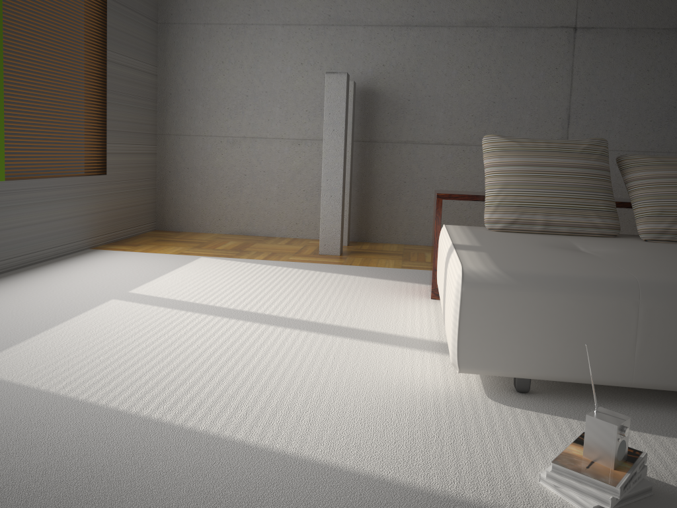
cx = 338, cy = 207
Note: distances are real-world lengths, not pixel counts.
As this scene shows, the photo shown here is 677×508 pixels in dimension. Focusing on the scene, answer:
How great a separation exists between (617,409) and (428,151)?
13.7 feet

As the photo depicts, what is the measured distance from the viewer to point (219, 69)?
6429mm

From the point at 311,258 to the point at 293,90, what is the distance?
2057 mm

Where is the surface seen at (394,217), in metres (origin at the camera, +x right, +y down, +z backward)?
(0.60, 0.12, -6.32)

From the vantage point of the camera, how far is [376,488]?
66.2 inches

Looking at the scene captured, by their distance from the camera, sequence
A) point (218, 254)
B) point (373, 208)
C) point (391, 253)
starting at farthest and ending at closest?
point (373, 208)
point (391, 253)
point (218, 254)

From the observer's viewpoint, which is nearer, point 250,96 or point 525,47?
point 525,47

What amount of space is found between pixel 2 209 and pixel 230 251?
1.96m

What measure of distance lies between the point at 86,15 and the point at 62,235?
6.96ft

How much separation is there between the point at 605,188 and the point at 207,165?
432cm

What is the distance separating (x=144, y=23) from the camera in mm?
6164

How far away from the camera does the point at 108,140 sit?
5554mm

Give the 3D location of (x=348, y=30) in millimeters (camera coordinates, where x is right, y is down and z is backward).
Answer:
(102, -1875, -6214)

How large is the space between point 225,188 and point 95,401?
4.48 metres

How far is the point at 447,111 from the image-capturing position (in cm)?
615

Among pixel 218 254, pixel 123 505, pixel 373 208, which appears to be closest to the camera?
pixel 123 505

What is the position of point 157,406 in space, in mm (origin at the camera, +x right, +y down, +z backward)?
(-667, 735, -2156)

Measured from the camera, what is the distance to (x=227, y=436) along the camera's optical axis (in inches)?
76.7

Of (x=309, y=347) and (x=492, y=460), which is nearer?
(x=492, y=460)

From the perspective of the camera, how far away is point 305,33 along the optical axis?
627cm

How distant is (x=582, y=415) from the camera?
2.22 metres

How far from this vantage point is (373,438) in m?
1.97

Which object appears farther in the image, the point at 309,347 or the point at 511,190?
the point at 511,190
